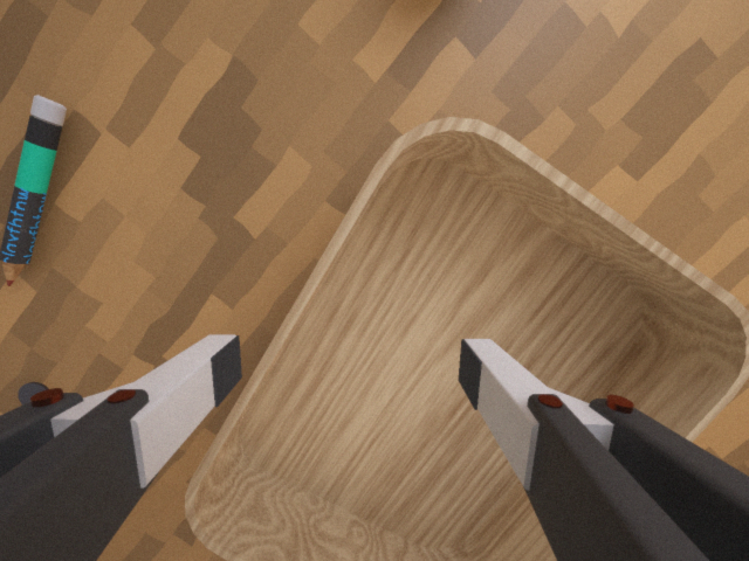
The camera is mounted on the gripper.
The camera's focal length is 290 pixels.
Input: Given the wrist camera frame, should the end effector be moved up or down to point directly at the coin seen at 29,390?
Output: down
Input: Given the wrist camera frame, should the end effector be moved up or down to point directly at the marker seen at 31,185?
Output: up
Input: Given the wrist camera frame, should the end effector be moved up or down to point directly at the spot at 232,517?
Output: down
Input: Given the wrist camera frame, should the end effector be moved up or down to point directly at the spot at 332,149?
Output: up
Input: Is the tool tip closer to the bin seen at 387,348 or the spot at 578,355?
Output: the bin seen at 387,348
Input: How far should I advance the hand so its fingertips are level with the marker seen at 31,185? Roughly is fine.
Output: 61 millimetres
